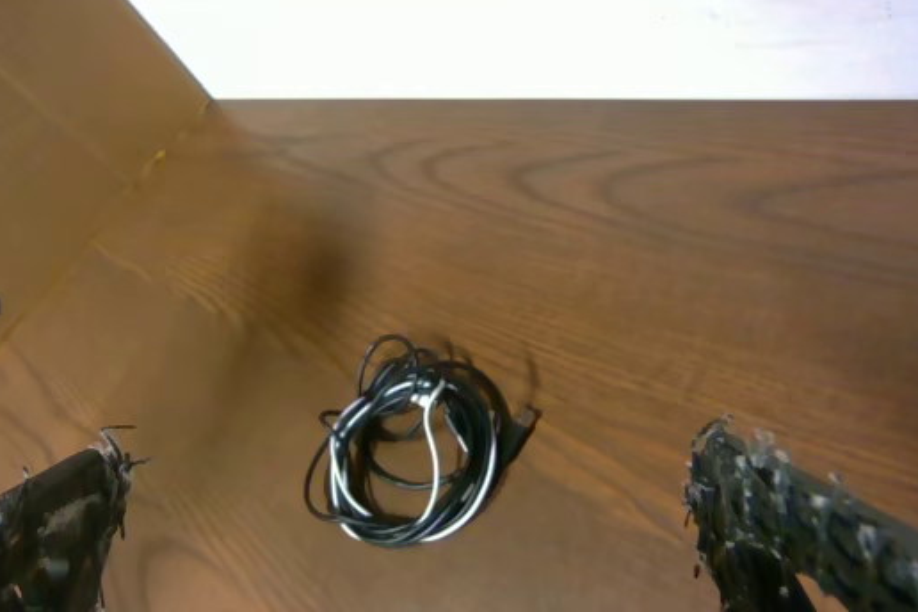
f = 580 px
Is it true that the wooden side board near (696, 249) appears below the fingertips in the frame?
No.

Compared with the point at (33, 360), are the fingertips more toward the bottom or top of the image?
The fingertips are closer to the bottom edge than the point at (33, 360).

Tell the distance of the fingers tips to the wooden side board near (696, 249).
I estimate 39.3 centimeters.

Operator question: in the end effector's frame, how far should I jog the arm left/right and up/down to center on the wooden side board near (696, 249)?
Shift 21.9 centimeters right and 7.5 centimeters down.

